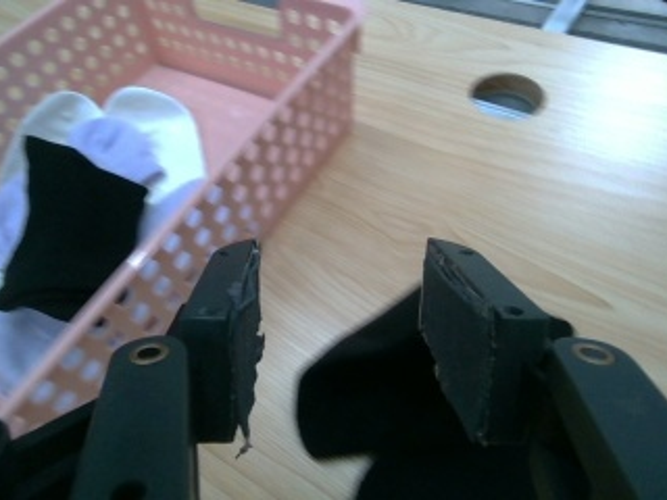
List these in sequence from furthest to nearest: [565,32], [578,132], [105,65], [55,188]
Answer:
1. [565,32]
2. [105,65]
3. [578,132]
4. [55,188]

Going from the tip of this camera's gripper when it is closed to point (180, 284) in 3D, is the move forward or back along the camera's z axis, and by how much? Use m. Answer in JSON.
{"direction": "forward", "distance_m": 0.100}

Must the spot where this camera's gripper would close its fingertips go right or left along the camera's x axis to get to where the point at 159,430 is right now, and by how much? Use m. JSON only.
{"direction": "left", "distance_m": 0.022}

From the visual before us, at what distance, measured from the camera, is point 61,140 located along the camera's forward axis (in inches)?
12.46

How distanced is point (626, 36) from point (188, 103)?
55.07 inches

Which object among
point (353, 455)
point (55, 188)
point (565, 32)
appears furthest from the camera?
point (565, 32)

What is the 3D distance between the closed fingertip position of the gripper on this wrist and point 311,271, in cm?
14.8

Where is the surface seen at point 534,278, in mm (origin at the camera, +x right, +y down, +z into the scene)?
(106, 15, 248)

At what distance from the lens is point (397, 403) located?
8.57 inches

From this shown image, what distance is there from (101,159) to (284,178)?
140 mm

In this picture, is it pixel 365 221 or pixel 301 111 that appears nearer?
pixel 301 111

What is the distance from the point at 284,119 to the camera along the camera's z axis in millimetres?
231

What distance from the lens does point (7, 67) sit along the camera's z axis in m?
0.281

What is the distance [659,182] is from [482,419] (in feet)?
0.872

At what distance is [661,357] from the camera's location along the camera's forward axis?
22.1 cm

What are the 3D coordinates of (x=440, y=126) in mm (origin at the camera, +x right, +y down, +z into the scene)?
(73, -85, 315)

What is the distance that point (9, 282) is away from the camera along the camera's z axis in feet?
0.702

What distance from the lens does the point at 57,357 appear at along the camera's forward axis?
0.154m

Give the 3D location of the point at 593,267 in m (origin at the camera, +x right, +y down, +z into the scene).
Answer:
(0.137, 0.009, 0.249)

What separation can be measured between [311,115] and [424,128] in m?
0.095

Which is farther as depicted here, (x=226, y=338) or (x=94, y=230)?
(x=94, y=230)

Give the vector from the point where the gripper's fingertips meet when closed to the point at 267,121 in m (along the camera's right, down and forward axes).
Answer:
(-0.033, -0.068, 0.103)

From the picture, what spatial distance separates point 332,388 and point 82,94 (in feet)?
0.946

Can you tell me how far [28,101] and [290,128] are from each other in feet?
0.666

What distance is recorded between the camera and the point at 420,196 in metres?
0.284

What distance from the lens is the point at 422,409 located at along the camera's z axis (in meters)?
0.215

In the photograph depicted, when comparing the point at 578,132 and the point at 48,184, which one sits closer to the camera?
the point at 48,184
